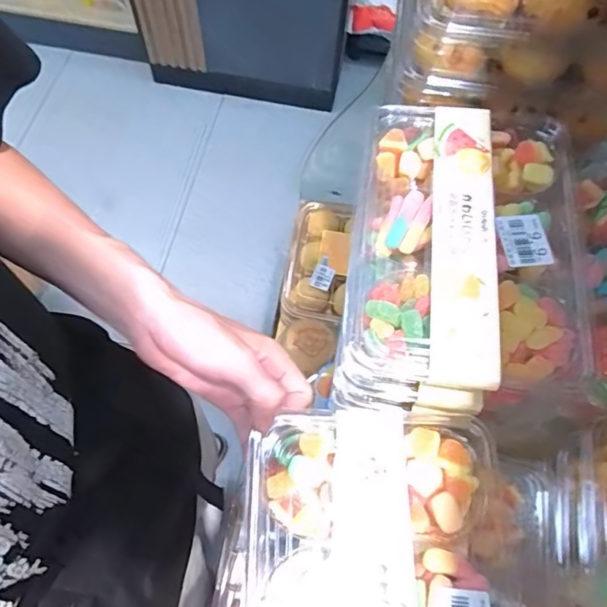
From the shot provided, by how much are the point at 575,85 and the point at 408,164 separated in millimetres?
143

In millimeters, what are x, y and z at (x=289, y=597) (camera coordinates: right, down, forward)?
(-7, 161, 276)

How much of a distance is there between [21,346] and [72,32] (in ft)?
5.945

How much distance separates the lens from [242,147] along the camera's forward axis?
1.756 m

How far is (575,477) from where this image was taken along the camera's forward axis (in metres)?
0.325

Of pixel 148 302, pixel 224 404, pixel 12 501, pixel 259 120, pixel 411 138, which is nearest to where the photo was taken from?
pixel 12 501

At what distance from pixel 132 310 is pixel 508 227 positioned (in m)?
0.251

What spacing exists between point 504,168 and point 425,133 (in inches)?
2.48

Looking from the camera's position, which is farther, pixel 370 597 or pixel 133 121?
pixel 133 121

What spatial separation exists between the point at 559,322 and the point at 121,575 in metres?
0.334

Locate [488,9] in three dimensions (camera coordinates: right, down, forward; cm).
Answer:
(12.5, -19.9, 33.9)

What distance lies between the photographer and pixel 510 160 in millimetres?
371

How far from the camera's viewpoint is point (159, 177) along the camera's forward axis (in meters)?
1.833

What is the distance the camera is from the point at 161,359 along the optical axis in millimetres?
318

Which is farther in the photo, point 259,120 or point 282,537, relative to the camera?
point 259,120

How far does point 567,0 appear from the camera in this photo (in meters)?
0.331

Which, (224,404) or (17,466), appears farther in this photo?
(224,404)

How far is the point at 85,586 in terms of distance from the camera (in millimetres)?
315

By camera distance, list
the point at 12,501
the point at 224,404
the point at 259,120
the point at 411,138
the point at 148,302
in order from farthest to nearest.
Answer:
the point at 259,120 → the point at 411,138 → the point at 224,404 → the point at 148,302 → the point at 12,501

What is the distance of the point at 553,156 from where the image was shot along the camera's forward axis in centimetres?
37.1

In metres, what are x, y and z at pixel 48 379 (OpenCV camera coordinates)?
(-0.155, 0.046, 0.302)

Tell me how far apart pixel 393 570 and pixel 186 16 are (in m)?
1.590

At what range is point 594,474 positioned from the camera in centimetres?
31.7
